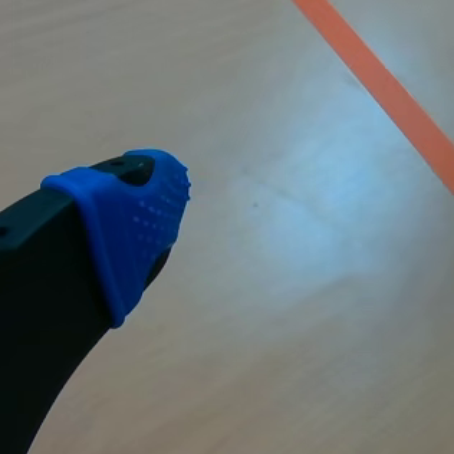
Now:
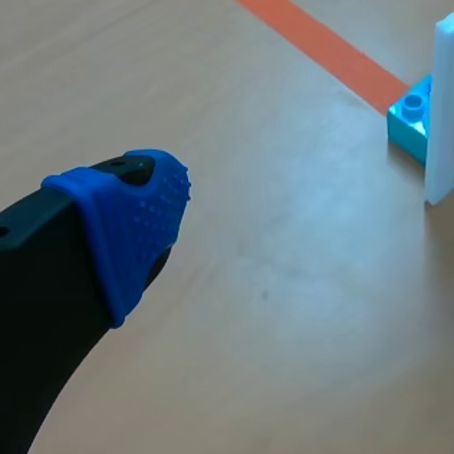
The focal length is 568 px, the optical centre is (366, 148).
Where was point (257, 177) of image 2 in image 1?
[271, 122]
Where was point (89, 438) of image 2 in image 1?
hidden
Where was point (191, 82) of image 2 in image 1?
[235, 43]
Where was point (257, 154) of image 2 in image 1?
[275, 106]
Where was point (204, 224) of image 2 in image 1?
[226, 147]
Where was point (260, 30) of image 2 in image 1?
[295, 14]
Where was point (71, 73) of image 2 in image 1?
[145, 18]
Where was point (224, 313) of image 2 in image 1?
[228, 211]
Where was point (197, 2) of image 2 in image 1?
out of view
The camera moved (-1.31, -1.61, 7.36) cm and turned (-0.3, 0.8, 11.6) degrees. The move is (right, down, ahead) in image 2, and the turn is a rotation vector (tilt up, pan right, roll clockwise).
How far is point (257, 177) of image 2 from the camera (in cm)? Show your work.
Same point in image 1: (271, 122)
Lens distortion: small
Without the rotation = (271, 122) rotated by (0.3, -0.8, -11.6) degrees = (259, 139)
Parallax in y = 139 - 177 = -38 px
Pixels from centre = 139 - 148 = -9 px
Depth = (focal length × move down - pixels from centre × move ahead) / parallax = (568 × (-1.61) - (-9) × 7.36) / (-38) = (-914.48 - (-66.24)) / (-38) = -848.24 / (-38) = 22.3 cm
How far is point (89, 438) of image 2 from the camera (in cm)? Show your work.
Same point in image 1: hidden, so can't triangulate
Estimated depth ≈ 18.0 cm
